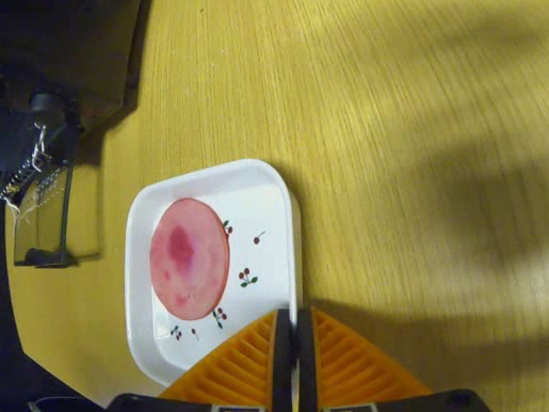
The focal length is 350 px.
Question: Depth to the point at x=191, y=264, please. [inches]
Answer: 8.3 in.

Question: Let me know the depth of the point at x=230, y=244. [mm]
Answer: 197 mm.

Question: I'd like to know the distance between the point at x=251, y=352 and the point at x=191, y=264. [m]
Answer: 0.106 m.

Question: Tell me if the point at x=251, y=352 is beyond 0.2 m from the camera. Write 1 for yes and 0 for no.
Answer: 0

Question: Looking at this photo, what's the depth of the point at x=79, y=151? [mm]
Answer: 354 mm.

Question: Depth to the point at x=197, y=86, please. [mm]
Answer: 229 mm.

